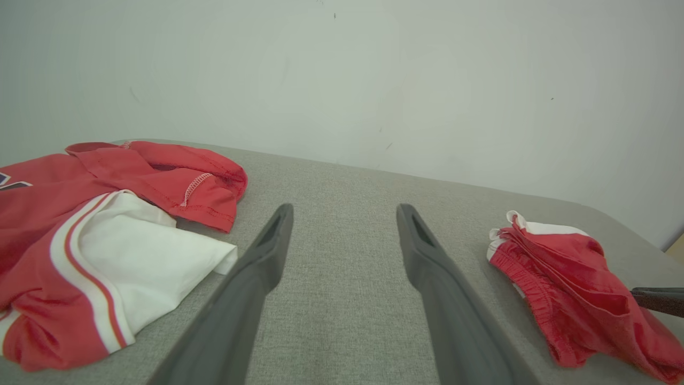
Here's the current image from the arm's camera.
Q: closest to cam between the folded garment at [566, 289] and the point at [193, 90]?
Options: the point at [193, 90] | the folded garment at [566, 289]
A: the folded garment at [566, 289]
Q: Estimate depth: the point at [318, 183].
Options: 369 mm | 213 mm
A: 369 mm
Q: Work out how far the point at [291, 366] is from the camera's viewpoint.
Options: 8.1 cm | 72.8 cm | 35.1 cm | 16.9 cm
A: 16.9 cm
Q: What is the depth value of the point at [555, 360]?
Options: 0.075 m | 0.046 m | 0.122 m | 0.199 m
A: 0.199 m
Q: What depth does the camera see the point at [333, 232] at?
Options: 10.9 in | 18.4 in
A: 10.9 in
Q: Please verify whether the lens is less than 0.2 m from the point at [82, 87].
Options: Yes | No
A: No
